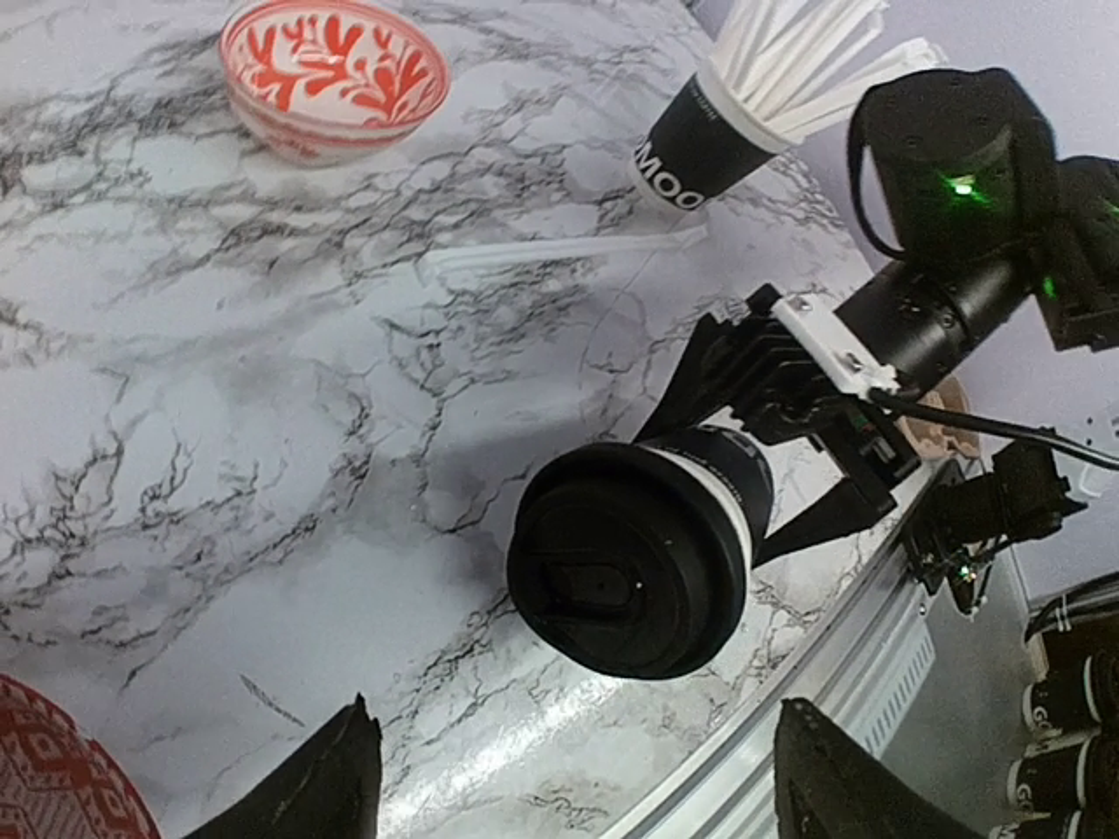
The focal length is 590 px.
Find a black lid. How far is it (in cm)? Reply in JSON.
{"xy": [626, 563], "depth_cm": 17.8}
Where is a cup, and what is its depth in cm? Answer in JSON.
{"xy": [705, 144], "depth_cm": 34.6}
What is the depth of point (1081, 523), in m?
0.55
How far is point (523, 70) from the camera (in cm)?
39.1
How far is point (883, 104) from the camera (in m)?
0.18
